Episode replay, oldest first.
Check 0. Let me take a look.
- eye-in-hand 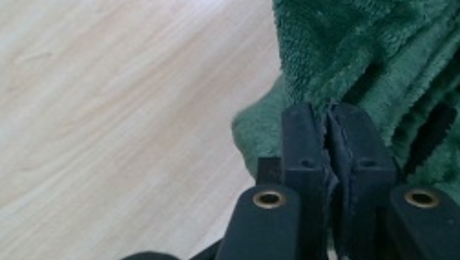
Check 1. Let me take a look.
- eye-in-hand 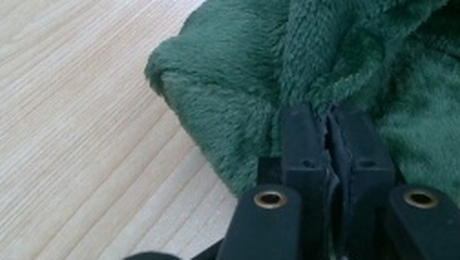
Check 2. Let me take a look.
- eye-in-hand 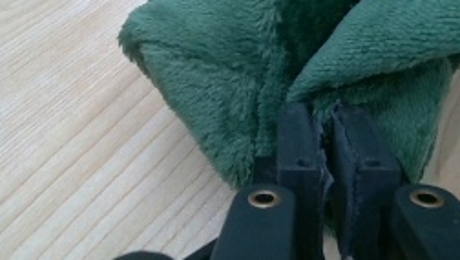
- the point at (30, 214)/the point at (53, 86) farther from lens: the point at (53, 86)
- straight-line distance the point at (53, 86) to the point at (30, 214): 60 mm
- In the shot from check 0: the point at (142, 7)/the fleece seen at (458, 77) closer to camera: the fleece seen at (458, 77)
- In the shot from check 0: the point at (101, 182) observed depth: 208 mm
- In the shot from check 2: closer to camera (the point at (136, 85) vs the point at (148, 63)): the point at (148, 63)
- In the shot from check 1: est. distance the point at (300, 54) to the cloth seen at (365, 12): 23 mm
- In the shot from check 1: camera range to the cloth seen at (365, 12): 105 mm
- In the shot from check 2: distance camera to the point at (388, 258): 73 mm
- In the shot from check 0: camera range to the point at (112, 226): 197 mm
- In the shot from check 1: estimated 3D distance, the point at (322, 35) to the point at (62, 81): 143 mm
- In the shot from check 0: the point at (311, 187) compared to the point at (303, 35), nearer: the point at (311, 187)
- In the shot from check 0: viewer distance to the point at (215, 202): 189 mm
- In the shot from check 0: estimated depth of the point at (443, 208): 65 mm
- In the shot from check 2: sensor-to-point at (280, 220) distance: 65 mm
